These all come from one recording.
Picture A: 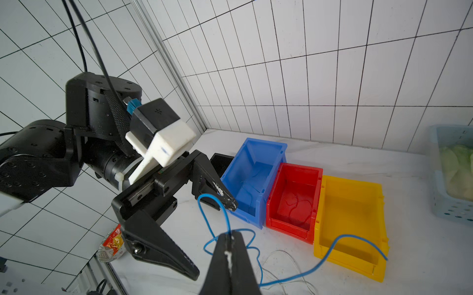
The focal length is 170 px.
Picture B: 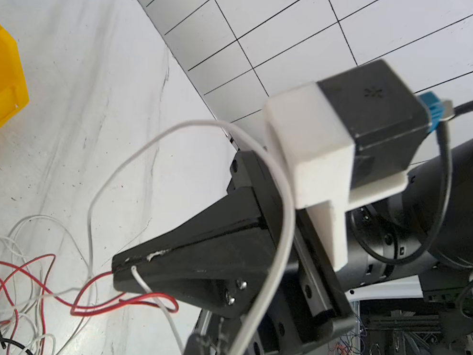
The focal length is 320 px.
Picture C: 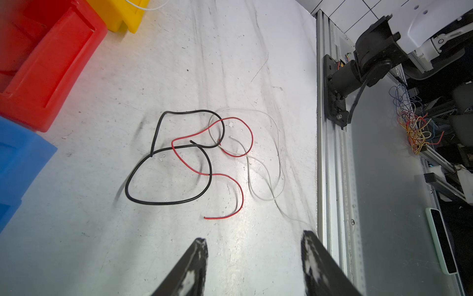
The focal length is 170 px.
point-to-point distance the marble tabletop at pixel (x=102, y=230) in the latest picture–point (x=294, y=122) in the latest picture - 305 mm
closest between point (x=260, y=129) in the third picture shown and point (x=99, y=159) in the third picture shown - point (x=99, y=159) in the third picture shown
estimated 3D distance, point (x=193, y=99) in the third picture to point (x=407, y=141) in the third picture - 743 mm
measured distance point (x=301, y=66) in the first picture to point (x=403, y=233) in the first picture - 463 mm
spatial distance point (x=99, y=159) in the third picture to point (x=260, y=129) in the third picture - 207 mm
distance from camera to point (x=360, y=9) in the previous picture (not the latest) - 519 mm
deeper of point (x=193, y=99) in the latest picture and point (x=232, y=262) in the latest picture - point (x=193, y=99) in the latest picture
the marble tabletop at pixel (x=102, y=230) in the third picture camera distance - 150 mm
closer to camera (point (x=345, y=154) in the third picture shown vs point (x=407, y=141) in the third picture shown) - point (x=345, y=154) in the third picture shown
